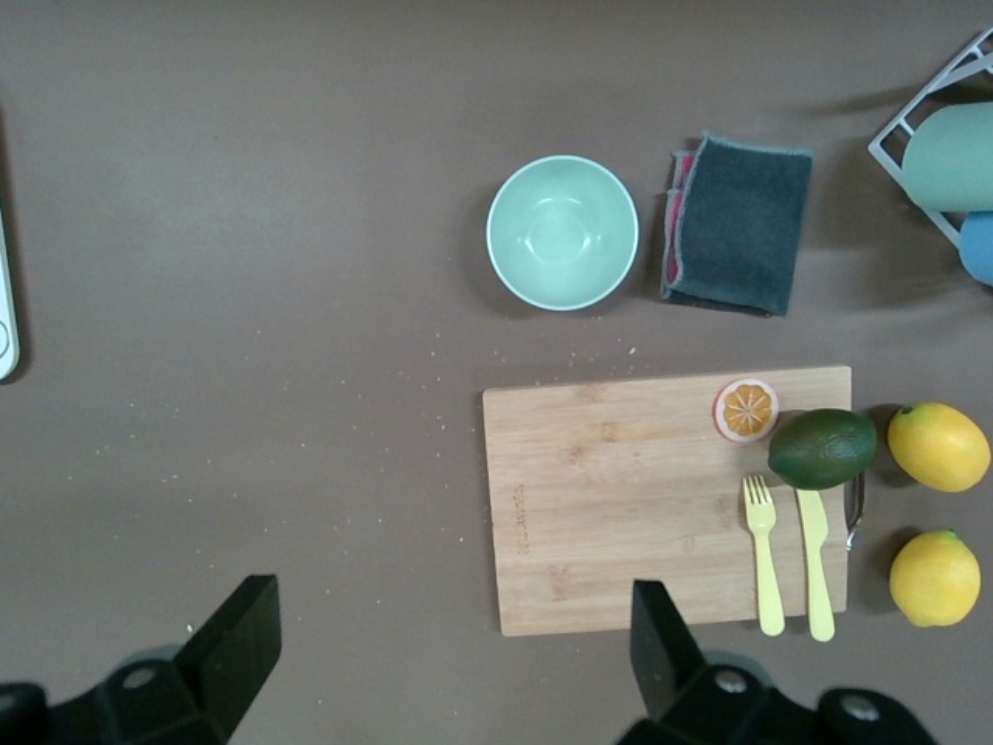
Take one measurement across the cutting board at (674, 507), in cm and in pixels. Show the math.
Real span: about 22.8 cm
Endpoints: (665, 378), (682, 615)
Apparent span = sqrt((682 - 665)^2 + (615 - 378)^2) = 238 px
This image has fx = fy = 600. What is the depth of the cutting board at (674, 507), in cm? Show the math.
Depth = focal length * real span / apparent span = 600 * 22.8 / 238 = 57.5 cm
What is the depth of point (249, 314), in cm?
53.9
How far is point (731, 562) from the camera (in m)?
0.556
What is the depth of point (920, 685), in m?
0.592
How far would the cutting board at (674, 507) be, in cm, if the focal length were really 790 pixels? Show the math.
Depth = focal length * real span / apparent span = 790 * 22.8 / 238 = 75.7 cm
